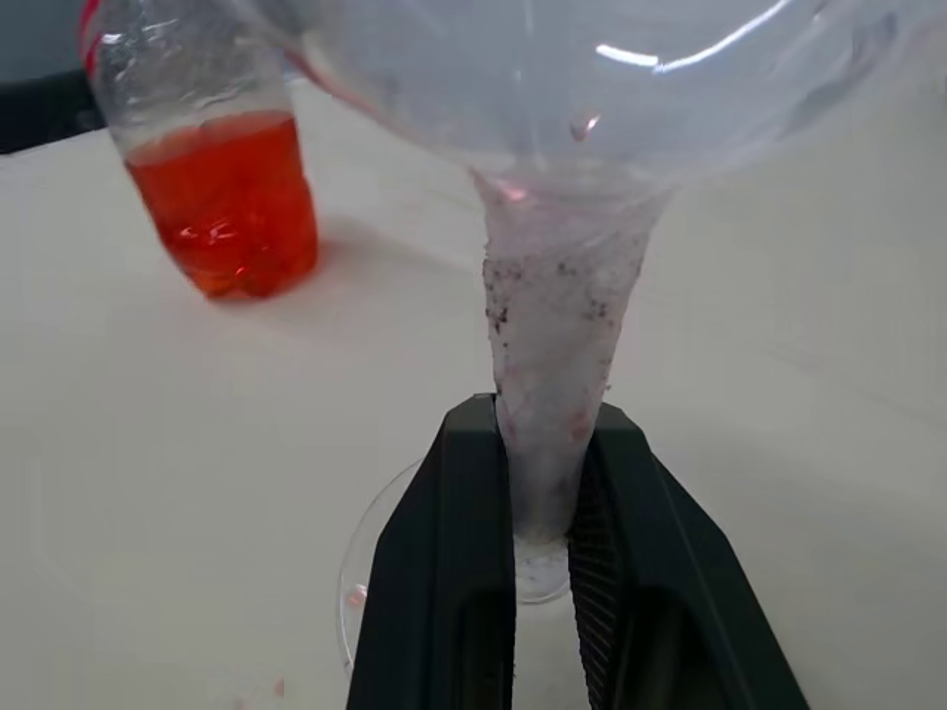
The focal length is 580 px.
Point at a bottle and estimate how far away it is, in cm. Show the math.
Location: (188, 88)
Edges: (128, 168), (290, 103)
Size in the image = √((290 − 128)² + (168 − 103)²) = 175 px
Physical size ≈ 7.0 cm
Distance from the camera = focal length × physical size / size in the image = 580 × 7.0 / 175 = 23.2 cm
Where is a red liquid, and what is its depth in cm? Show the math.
Location: (222, 184)
Edges: (206, 123), (244, 296)
Size in the image = √((244 − 206)² + (296 − 123)²) = 177 px
Physical size ≈ 7.5 cm
Distance from the camera = focal length × physical size / size in the image = 580 × 7.5 / 177 = 24.6 cm
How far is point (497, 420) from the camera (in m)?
0.074
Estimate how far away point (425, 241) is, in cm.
29.9
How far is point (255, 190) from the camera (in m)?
0.244
